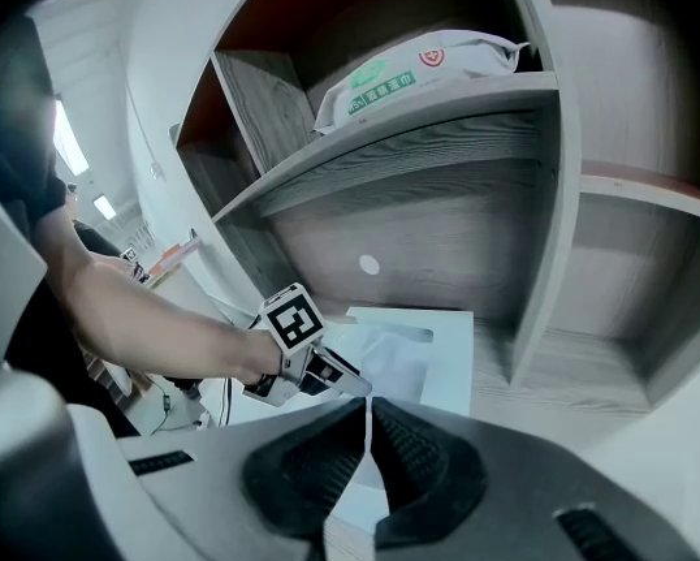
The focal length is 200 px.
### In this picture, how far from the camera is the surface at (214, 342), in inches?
Looks like 7.9 inches.

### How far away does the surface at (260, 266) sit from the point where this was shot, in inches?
Estimated at 21.8 inches.

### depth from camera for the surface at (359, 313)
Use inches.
The depth is 15.2 inches.

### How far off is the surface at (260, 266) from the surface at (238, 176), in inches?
~10.1 inches

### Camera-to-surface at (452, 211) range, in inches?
Approximately 10.2 inches.

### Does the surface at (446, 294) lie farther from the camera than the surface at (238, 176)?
no

